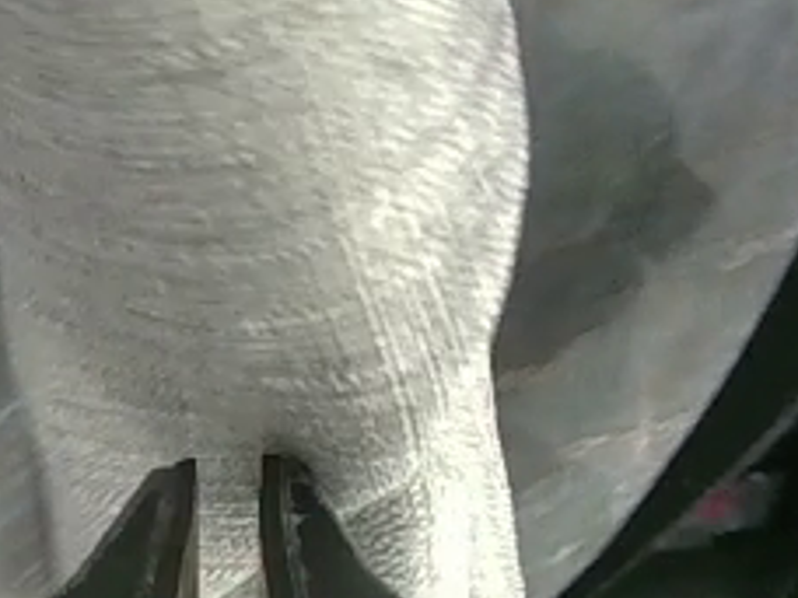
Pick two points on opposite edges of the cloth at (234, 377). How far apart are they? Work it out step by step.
Actual size ~ 5.5 cm
Opposite edges: (30, 406), (487, 343)
Size in pixels = sqrt((487 - 30)**2 + (406 - 343)**2) = 461 px
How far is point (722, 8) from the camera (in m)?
0.259
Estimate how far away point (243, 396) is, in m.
0.151
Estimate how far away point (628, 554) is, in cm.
20.5
